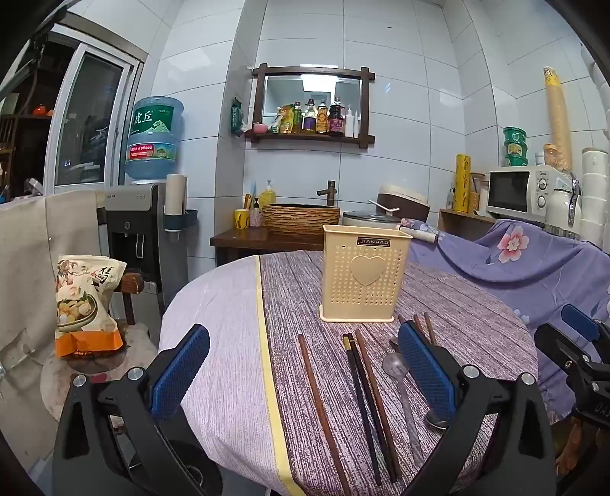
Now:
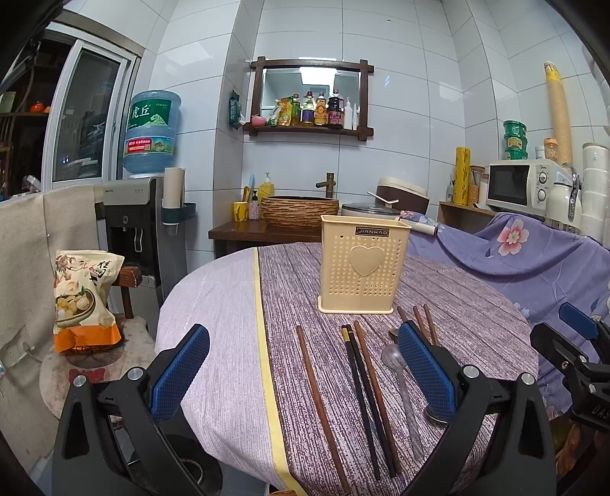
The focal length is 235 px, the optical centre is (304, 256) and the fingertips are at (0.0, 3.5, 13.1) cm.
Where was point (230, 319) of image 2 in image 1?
[233, 328]
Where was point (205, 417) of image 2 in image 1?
[209, 424]
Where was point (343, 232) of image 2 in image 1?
[345, 242]
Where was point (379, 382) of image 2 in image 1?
[380, 390]
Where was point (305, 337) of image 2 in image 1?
[307, 346]
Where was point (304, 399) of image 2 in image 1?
[306, 406]
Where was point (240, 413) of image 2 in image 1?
[244, 421]
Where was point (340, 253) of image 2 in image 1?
[342, 263]
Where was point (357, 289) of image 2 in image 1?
[358, 299]
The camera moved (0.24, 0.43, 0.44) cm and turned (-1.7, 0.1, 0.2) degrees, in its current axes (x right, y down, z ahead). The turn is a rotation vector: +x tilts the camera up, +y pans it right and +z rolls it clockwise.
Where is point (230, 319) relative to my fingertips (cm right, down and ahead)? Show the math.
Same point in image 1: (233, 328)
Lens distortion: small
With the camera's turn undone = (233, 328) rotated by (1.7, -0.1, -0.2) degrees = (233, 321)
Disparity in x = 233 - 230 = 3 px, too small to triangulate
Estimated depth ≈ 34.6 cm
Right of the camera ≈ -11.6 cm
Down from the camera ≈ 9.9 cm
Offset = (right, down, depth) - fingertips = (-11.6, 9.9, 34.6) - (0.0, 3.5, 13.1) = (-11.6, 6.4, 21.5) cm
Between the fingers? no
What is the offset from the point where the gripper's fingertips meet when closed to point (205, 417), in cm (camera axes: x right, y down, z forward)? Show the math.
Same point in image 1: (209, 424)
Lens distortion: too large to triangulate
Estimated depth ≈ 17.0 cm
Right of the camera ≈ -9.5 cm
Down from the camera ≈ 15.4 cm
Offset = (right, down, depth) - fingertips = (-9.5, 15.4, 17.0) - (0.0, 3.5, 13.1) = (-9.5, 11.9, 3.9) cm
Between the fingers? no
